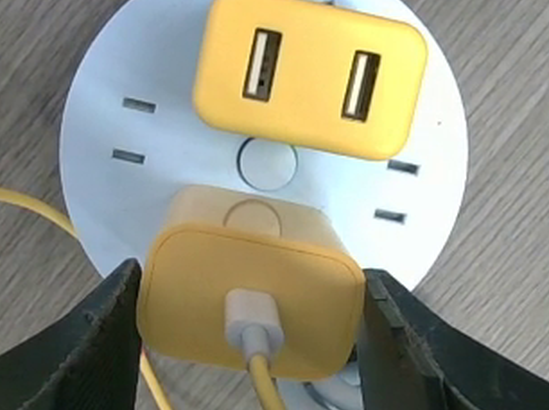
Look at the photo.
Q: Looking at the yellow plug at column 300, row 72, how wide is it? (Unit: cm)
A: Roughly 2.7 cm
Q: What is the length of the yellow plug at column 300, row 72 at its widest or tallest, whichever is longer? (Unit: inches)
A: Roughly 1.7 in
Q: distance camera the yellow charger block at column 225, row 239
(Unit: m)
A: Roughly 0.132 m
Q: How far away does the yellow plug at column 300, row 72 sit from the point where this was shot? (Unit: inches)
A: Roughly 5.3 in
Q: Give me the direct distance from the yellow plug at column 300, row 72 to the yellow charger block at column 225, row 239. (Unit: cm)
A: Roughly 3.5 cm
